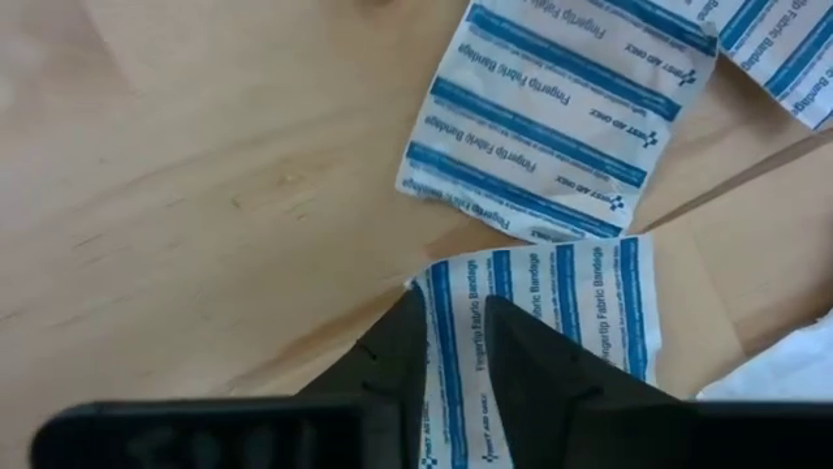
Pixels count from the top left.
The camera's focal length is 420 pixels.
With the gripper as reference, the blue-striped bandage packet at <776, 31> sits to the right.
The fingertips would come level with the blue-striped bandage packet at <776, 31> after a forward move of 0.6 centimetres.
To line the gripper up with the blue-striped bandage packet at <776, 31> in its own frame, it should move 6.8 centimetres to the right and 6.7 centimetres up.
